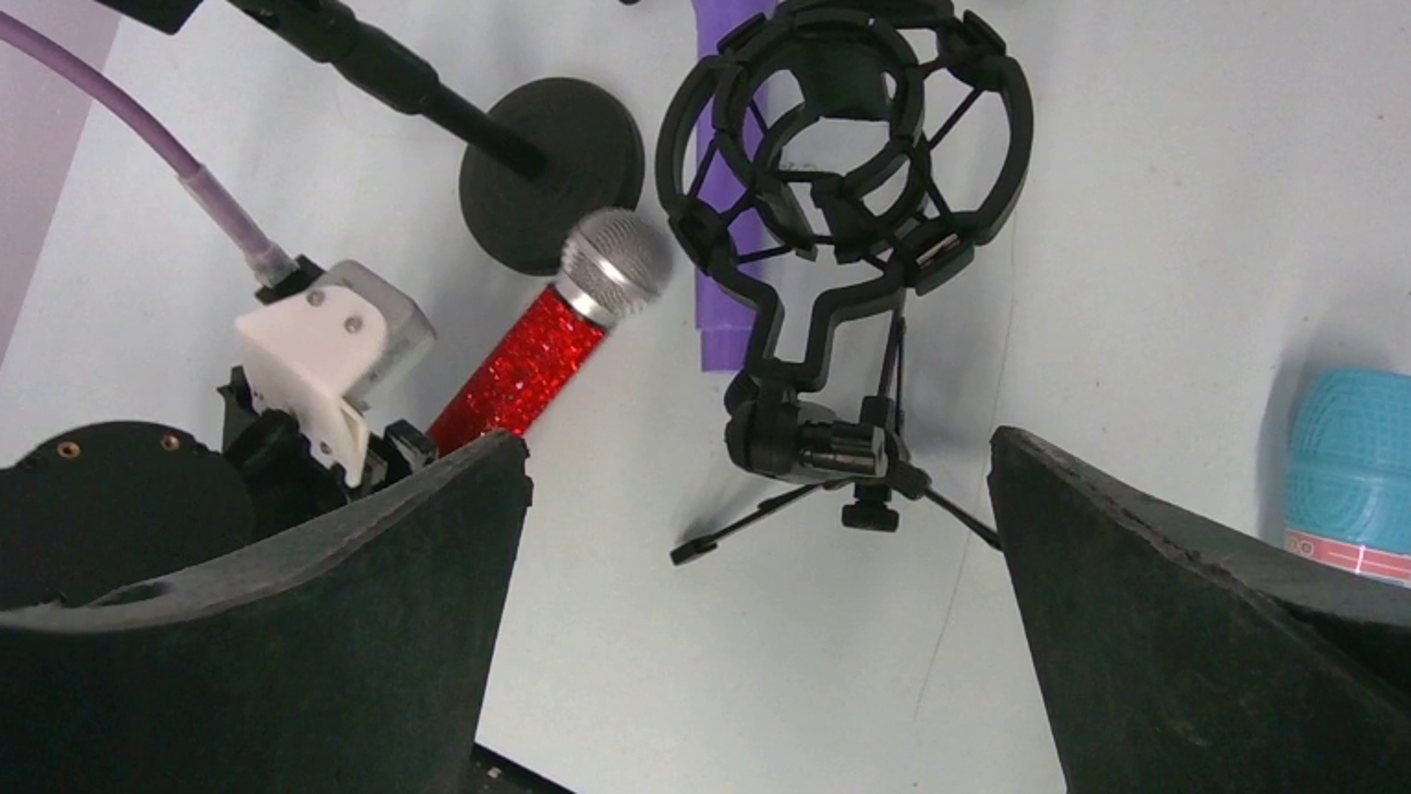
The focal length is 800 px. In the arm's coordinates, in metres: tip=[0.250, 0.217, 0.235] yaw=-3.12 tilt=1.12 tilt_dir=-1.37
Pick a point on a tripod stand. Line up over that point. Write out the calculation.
Tripod stand: pixel (859, 516)
Spot straight below the gripper: (800, 456)
Offset right in the picture ≈ -0.020 m, ignoring height (the point only appears right of the landing spot because of the viewpoint)
Offset up in the picture ≈ -0.013 m
Picture right, in the arm's axes = (cos(yaw), sin(yaw)) = (cos(-3.12), sin(-3.12)) = (-1.000, -0.022)
Picture up, in the arm's axes = (-sin(yaw), cos(yaw)) = (0.022, -1.000)
Move = offset right × picture right + offset up × picture up = -0.020 × (-1.000, -0.022) + (-0.013) × (0.022, -1.000) = (0.020, 0.013) m
New position = tip + move = (0.250, 0.217) + (0.020, 0.013) = (0.270, 0.230) m
Length of the move = √(0.020² + 0.013²) = 0.024 m
Lined up before the move (within 0.02 m)? 0.024 ≥ 0.02, so no
